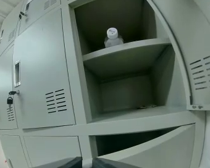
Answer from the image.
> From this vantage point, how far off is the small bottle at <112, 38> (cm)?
It's roughly 28.1 centimetres from the lens.
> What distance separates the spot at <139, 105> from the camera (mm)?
573 millimetres, roughly.
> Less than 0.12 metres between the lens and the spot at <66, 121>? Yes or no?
no
